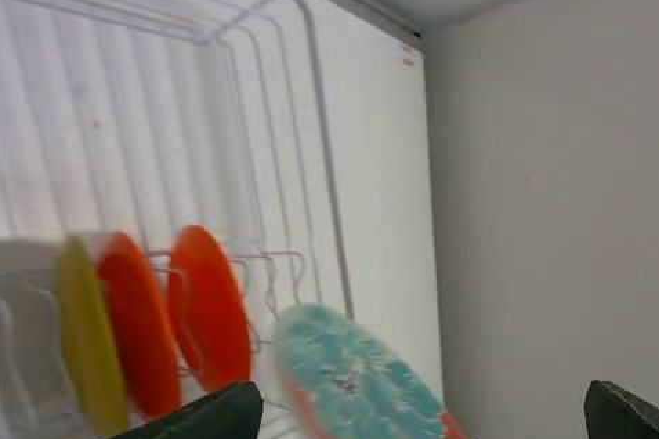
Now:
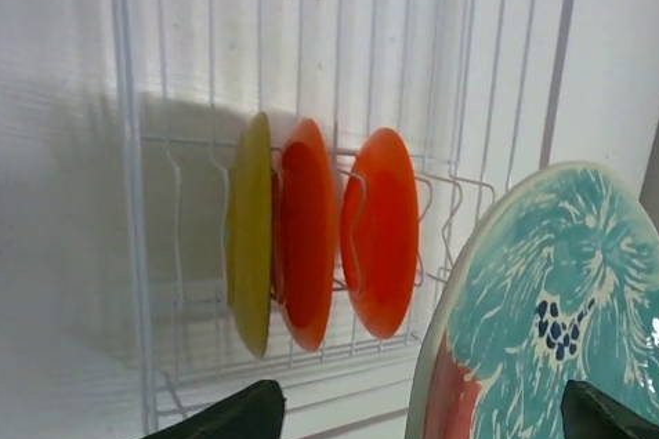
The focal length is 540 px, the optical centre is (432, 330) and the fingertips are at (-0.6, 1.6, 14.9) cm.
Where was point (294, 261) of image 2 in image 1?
[134, 359]
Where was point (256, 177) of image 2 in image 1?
[83, 291]
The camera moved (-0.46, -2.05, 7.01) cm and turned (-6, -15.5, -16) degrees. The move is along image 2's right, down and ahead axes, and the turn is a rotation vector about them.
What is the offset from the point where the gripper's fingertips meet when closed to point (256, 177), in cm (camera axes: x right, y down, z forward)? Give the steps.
Match in image 1: (83, 291)
Lens distortion: small
Without the rotation = (83, 291) rotated by (6, 15.5, 16) degrees = (285, 175)
Shift in x = 285 - 256 = 29 px
Pixels from centre = 285 - 432 = -147 px
Depth = (focal length * move right - pixels from centre * move ahead) / shift = (540 * (-0.46) - (-147) * 7.01) / 29 = (-248.4 - (-1030.47)) / 29 = 782.07 / 29 = 27.0 cm
Right of the camera = (x - centre x) * depth / focal length = (256 - 432) * 27.0 / 540 = -8.8 cm
Down from the camera = (y - centre y) * depth / focal length = (177 - 330) * 27.0 / 540 = -7.7 cm
From the fingertips = (right, down, depth) - fingertips = (-8.8, -7.7, 27.0) - (-0.6, 1.6, 14.9) = (-8.2, -9.3, 12.1) cm
Would the fingertips close on that exact spot? no
